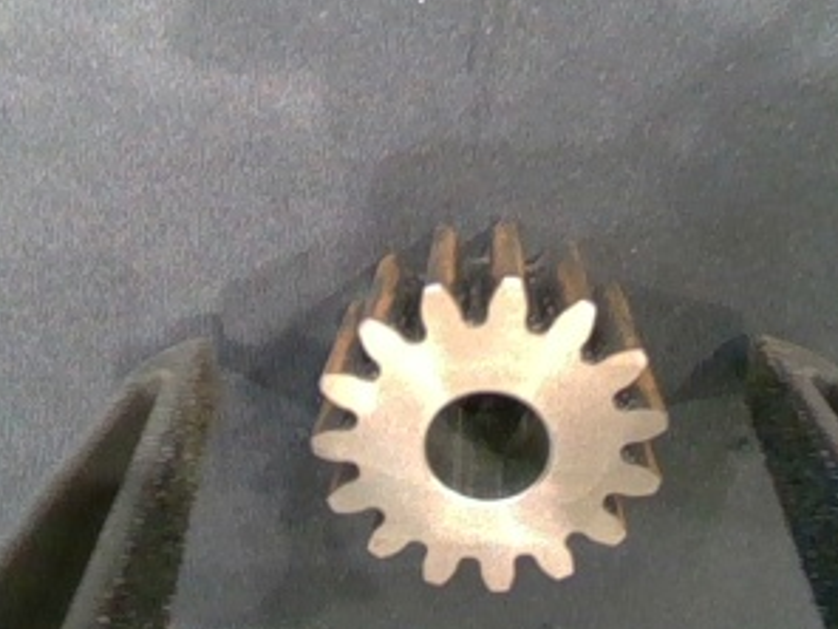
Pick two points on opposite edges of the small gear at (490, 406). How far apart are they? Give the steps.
Actual size ≈ 3.9 cm
Edges: (320, 382), (659, 430)
Apparent size = √((659 - 320)² + (430 - 382)²) = 342 px
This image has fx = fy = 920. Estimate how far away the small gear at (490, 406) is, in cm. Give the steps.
Depth = focal length × actual size / apparent size = 920 × 3.9 / 342 = 10.5 cm
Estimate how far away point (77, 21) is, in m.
0.12
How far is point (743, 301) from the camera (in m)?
0.12
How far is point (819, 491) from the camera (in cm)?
10.1
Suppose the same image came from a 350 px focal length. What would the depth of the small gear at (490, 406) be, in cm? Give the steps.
Depth = focal length × actual size / apparent size = 350 × 3.9 / 342 = 4.0 cm
